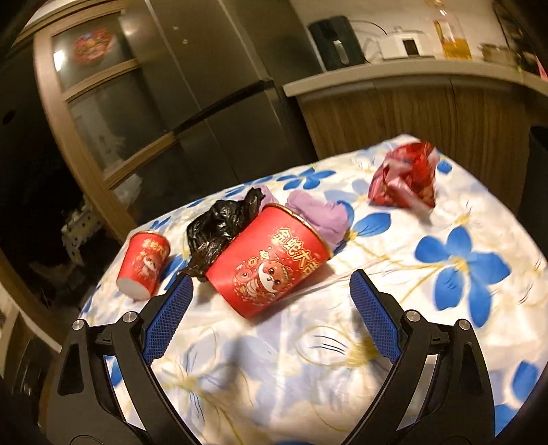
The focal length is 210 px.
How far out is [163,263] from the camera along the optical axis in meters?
0.27

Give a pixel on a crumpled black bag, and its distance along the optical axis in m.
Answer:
(219,225), 0.215 m

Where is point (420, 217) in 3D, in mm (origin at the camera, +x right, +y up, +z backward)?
(158, 0, -180)

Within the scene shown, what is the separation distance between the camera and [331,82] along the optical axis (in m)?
0.61

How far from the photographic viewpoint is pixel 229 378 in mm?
122

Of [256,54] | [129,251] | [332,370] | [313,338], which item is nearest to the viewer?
[332,370]

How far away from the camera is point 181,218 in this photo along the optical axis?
0.41 m

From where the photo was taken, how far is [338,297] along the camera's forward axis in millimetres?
148

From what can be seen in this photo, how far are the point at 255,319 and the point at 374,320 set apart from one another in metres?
0.11

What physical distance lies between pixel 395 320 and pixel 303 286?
10.7 centimetres

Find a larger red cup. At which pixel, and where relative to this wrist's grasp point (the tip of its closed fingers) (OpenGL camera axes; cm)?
[270, 265], offset (-0.2, 0.2, -1.8)

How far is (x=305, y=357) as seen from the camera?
0.12 meters

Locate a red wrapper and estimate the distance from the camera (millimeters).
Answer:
[404, 179], 184 millimeters

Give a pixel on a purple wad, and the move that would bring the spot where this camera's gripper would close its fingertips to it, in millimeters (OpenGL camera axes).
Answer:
[319,217], offset (40, 36, -49)

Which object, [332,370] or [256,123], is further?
[256,123]

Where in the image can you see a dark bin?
(538,164)

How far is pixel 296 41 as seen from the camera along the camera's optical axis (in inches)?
31.23

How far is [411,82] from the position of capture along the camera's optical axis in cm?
46.3

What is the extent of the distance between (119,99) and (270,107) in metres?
0.96

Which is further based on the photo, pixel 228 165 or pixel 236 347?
pixel 228 165

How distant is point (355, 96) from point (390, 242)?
667mm

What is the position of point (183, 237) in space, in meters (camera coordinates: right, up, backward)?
(-0.150, -0.033, -0.332)
